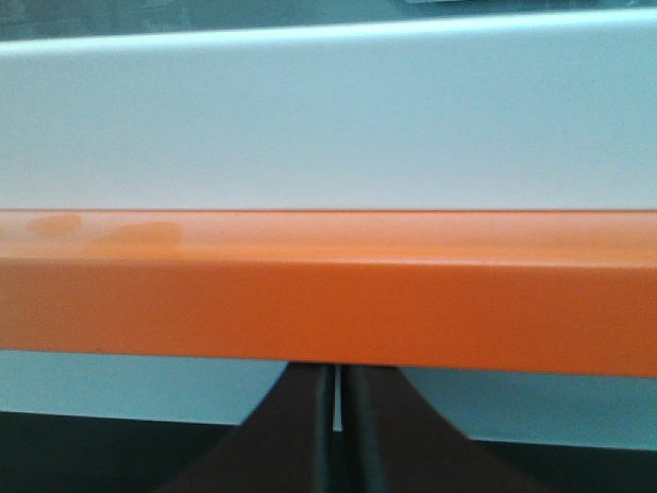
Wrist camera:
Prompt: What's the distance to the point at [212, 466] from the camera position? Roughly is fine. Write numbers in words.
Response: seven centimetres

Prompt: Kindly provide the distance between the point at [157, 358] and the point at [438, 38]. Roughly is fine. Write numbers in words.
Response: sixteen centimetres

Prompt: Which would the camera see as farther away: the point at [511, 20] or the point at [157, 358]?
Response: the point at [157, 358]

Prompt: between the point at [632, 363] and the point at [430, 480] which is further from camera
Response: the point at [632, 363]

Prompt: Depth of the point at [500, 293] from the viewer? Roughly is fine. Write numbers in words.
Response: nine centimetres

